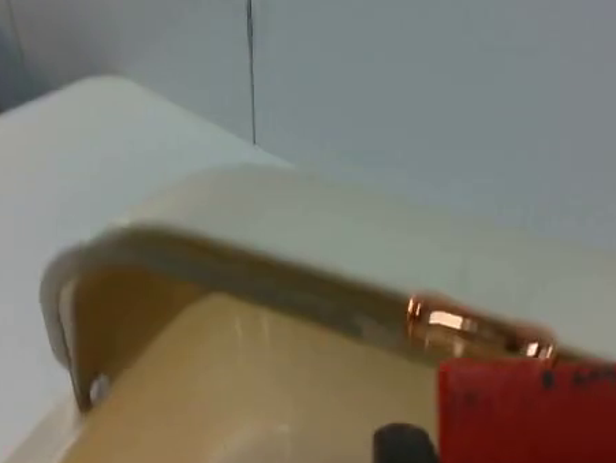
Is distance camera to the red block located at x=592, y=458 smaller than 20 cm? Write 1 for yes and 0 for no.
1
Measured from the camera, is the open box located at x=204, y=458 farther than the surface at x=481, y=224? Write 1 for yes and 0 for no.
0
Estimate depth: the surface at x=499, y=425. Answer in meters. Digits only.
0.103
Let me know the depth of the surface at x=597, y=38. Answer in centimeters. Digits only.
51.1
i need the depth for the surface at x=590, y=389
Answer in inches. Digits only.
4.0
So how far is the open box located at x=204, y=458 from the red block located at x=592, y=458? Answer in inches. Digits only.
16.6
